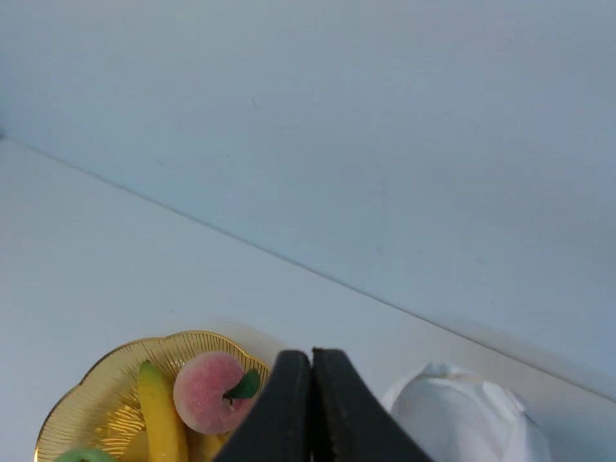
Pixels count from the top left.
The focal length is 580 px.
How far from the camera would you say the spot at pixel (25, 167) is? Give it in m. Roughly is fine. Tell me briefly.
Measured from the camera, the spot at pixel (25, 167) is 0.71 meters away.
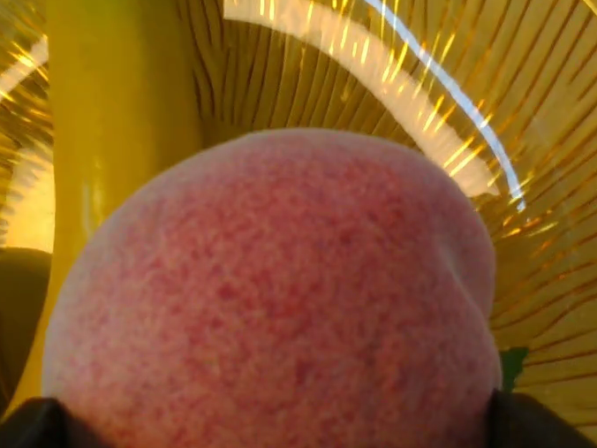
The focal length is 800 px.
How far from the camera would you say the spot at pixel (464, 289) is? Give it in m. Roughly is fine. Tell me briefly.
Measured from the camera, the spot at pixel (464, 289) is 0.12 meters away.
